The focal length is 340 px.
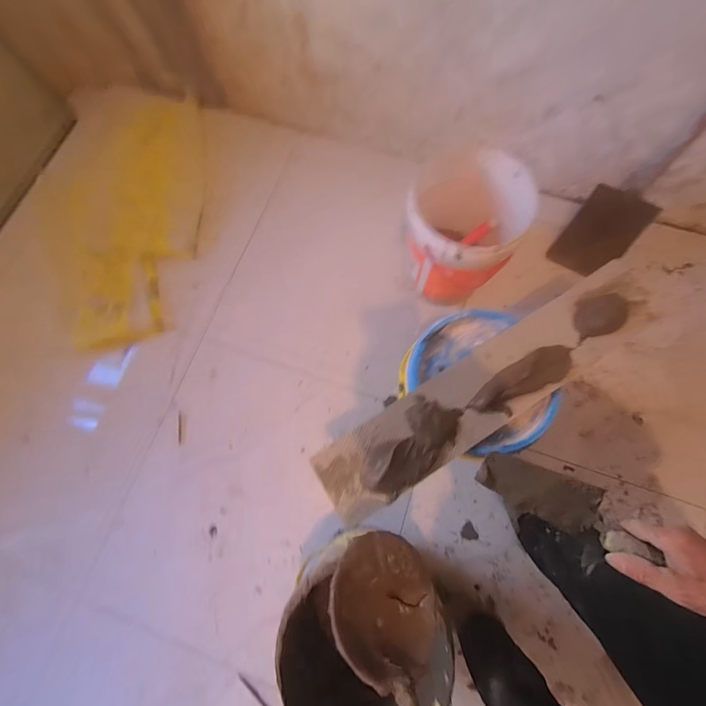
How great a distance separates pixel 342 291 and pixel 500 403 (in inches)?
25.35

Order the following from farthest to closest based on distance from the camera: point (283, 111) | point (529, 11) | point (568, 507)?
point (283, 111) → point (529, 11) → point (568, 507)

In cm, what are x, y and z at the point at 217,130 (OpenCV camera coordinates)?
(-50.1, -81.8, 124.3)

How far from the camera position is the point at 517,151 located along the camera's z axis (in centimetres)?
101.8

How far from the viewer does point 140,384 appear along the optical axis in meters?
1.01

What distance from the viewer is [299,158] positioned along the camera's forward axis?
4.066ft

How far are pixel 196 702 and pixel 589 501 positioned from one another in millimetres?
1019

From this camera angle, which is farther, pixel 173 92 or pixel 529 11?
pixel 173 92

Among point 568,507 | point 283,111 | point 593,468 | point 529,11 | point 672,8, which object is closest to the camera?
point 568,507

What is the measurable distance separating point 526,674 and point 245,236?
51.36 inches

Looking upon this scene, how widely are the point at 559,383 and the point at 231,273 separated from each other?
100.0 centimetres

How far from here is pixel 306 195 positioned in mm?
1258

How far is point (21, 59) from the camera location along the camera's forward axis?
117.9 centimetres

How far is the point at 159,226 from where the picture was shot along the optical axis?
1123 mm

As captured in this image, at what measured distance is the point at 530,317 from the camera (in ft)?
2.28

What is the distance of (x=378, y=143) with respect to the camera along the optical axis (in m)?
1.19

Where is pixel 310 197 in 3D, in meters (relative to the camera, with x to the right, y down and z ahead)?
(-0.160, -0.583, 1.265)

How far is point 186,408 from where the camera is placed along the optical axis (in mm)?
1011

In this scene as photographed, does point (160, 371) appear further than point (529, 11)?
Yes

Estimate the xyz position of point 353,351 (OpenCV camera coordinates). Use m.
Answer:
(0.001, -0.004, 1.042)

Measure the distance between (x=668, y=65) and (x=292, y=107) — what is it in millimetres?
1033

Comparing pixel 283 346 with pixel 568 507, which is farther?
pixel 283 346

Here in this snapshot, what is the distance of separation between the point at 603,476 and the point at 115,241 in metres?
1.65
